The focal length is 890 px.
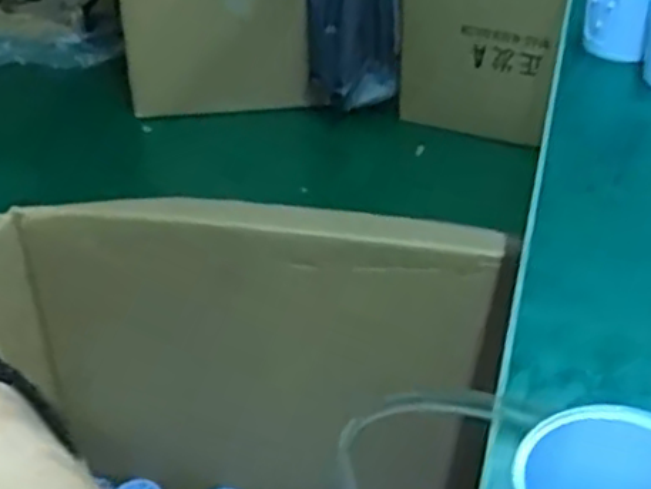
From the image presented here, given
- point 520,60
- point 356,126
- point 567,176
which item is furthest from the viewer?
point 356,126

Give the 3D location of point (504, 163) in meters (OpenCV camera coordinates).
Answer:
(0.407, -0.185, 1.994)

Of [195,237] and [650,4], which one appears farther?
[195,237]

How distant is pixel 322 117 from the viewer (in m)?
2.14

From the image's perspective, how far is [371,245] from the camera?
933mm

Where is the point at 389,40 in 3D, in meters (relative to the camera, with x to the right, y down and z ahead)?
(0.140, -0.445, 1.943)

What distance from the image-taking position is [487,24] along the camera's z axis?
1.92 meters

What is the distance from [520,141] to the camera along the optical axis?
1975 mm

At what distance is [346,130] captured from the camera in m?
2.12

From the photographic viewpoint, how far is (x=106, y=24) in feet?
8.00

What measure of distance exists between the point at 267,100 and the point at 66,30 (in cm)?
69.7

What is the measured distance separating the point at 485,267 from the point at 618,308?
0.54 meters

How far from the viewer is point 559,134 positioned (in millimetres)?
454

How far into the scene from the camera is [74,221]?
981mm

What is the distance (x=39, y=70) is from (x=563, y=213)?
218.1 centimetres

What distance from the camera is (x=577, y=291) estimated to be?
1.167ft

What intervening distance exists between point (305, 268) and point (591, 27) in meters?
0.48

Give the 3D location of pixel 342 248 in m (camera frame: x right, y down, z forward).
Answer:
(0.019, 0.004, 0.936)

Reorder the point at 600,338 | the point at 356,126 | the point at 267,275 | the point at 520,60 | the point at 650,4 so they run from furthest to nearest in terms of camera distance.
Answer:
the point at 356,126, the point at 520,60, the point at 267,275, the point at 650,4, the point at 600,338

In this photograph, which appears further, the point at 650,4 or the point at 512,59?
the point at 512,59

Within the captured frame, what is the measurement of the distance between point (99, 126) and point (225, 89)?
43.8 cm

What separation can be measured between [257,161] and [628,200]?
1.83 meters
